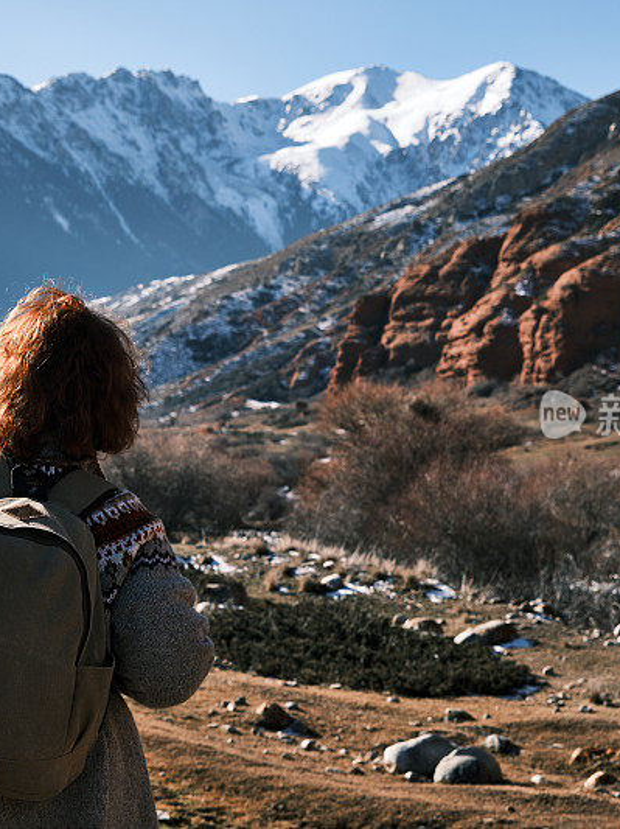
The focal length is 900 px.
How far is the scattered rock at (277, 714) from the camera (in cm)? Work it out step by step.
Endpoints: (254, 720), (295, 720)
True span: about 35.1 cm
Apparent span = 295 - 254 = 41 px
Distance = focal length * true span / apparent span = 900 * 35.1 / 41 = 770.5 cm
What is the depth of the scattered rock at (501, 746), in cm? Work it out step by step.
Endpoints: (484, 738), (519, 753)
True span: about 29.6 cm
Apparent span = sqrt((519 - 484)^2 + (753 - 738)^2) = 38 px
Distance = focal length * true span / apparent span = 900 * 29.6 / 38 = 701.1 cm
